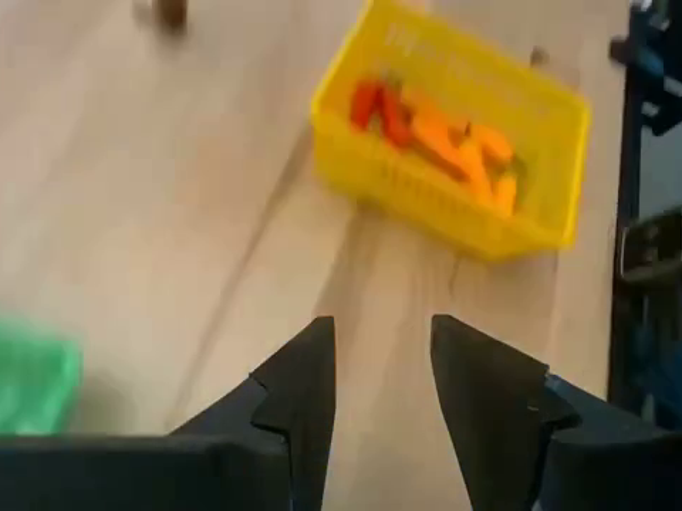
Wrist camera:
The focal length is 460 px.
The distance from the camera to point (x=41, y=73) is 9.9 inches.
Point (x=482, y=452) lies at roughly 3.0 inches from the camera.
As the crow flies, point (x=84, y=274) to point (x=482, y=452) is 8.2 inches.
